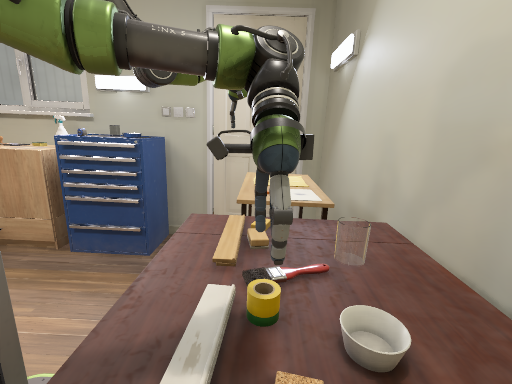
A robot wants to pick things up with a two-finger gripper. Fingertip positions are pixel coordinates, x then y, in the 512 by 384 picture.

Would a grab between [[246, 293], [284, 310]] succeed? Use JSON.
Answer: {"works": true}

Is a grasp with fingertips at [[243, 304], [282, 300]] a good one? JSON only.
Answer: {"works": true}

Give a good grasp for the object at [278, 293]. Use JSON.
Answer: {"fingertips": [[241, 301], [285, 304]]}

